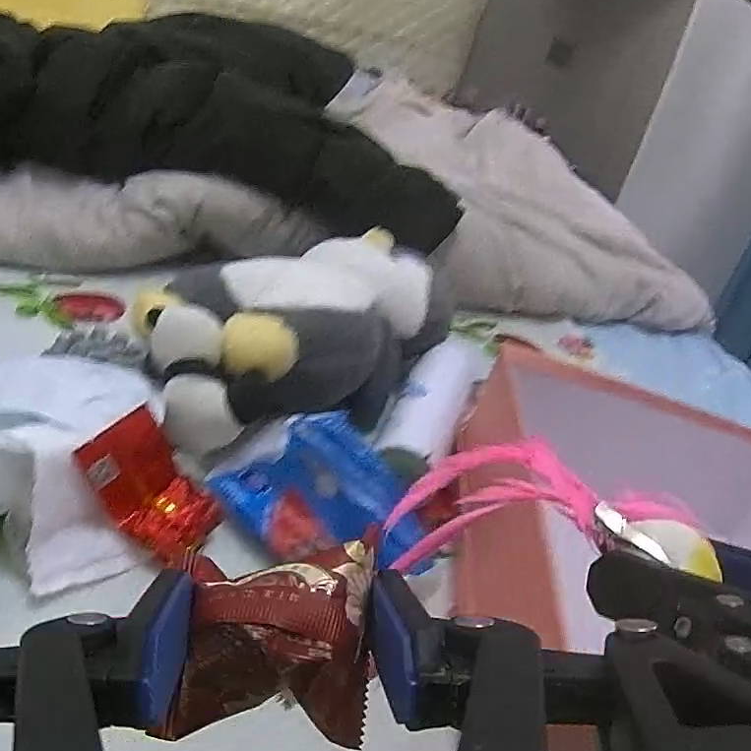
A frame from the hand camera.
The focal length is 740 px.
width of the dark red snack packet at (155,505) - 5.1 cm
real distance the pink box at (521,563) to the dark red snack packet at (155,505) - 22.2 cm
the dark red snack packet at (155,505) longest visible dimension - 9.2 cm
